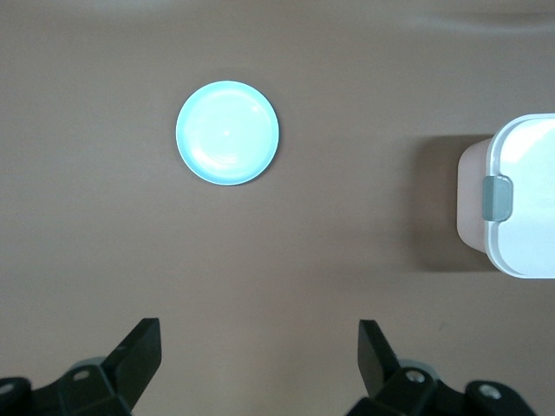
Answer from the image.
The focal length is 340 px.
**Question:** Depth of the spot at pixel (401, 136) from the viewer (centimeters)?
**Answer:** around 62.2 centimeters

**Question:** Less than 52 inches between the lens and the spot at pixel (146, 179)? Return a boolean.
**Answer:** true

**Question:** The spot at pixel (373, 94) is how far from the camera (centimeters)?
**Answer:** around 61.7 centimeters

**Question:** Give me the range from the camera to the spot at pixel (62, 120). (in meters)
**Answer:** around 0.618 meters

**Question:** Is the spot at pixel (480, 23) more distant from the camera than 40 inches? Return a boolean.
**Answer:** false

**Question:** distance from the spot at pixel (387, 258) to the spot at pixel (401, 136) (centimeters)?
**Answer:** around 23.1 centimeters

